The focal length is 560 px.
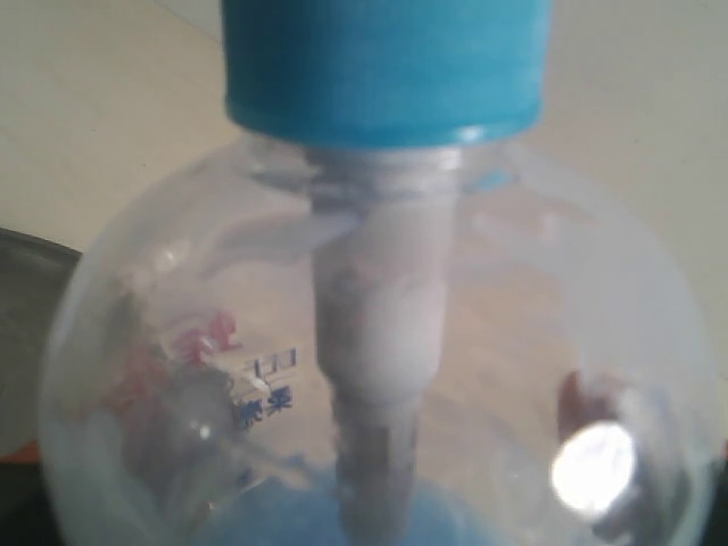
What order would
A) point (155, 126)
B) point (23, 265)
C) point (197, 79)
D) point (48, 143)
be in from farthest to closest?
point (197, 79) → point (155, 126) → point (48, 143) → point (23, 265)

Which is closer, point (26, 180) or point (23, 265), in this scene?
point (23, 265)

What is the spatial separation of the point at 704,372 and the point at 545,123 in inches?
8.79

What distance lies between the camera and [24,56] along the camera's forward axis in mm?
404

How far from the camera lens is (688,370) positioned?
418 mm

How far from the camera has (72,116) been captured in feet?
1.22

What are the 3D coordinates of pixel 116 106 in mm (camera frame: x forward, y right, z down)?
(401, -174, -103)

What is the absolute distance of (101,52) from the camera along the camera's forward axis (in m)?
0.45

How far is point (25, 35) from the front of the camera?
0.43 metres

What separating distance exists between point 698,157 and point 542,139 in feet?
0.35

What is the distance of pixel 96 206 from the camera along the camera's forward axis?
1.030 feet

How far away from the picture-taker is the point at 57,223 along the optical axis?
0.29 meters

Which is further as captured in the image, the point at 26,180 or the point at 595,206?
the point at 595,206

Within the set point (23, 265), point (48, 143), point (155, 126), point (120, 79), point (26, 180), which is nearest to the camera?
point (23, 265)

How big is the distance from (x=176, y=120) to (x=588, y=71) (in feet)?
0.99

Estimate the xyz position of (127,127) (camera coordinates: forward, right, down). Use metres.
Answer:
(0.385, -0.160, -0.084)

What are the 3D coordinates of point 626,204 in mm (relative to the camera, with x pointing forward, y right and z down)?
(431, 201, -36)

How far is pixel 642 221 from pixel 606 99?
9.6cm

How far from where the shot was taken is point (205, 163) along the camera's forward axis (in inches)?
15.24

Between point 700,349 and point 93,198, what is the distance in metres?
0.44

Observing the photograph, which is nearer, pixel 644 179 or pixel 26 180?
pixel 26 180

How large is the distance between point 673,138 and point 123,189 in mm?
369

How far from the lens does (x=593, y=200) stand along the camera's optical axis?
442 millimetres
